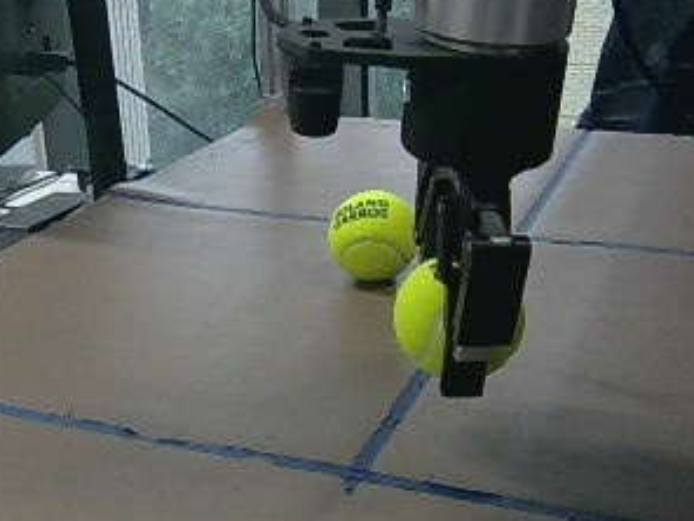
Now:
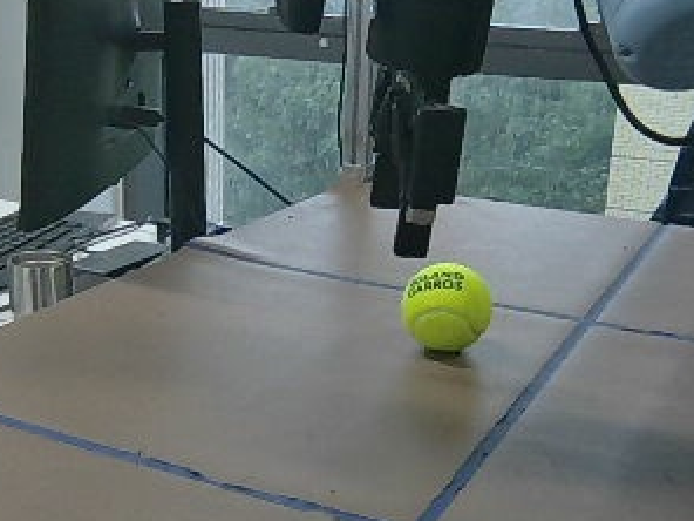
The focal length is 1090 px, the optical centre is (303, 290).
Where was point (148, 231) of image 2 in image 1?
[69, 180]
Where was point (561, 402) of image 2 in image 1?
hidden
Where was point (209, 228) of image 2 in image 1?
[131, 173]
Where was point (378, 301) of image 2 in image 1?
[306, 235]
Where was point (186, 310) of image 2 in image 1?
[109, 262]
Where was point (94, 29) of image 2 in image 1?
out of view
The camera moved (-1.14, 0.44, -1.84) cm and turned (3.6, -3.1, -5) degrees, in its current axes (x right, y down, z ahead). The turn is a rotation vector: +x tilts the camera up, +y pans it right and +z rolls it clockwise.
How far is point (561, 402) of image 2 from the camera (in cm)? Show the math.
Match in image 1: hidden, so can't triangulate
Depth ≈ 74.9 cm
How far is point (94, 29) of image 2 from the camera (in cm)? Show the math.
Match in image 1: out of view, so can't triangulate
Depth ≈ 109.1 cm
